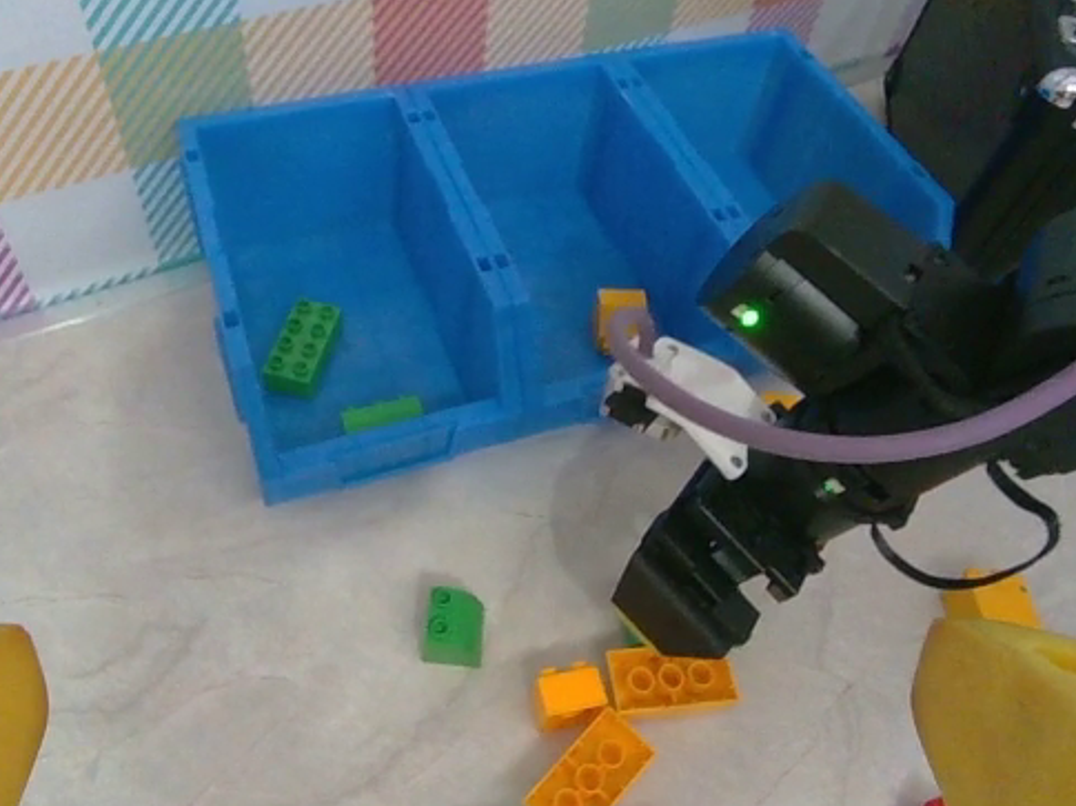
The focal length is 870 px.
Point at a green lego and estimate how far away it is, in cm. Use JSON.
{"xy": [296, 360], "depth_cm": 55.2}
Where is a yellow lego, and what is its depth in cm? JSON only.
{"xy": [606, 758], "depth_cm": 42.5}
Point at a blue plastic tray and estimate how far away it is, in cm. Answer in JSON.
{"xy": [464, 214], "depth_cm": 51.6}
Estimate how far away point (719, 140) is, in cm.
71.7
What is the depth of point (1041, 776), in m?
0.074
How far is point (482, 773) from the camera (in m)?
0.433
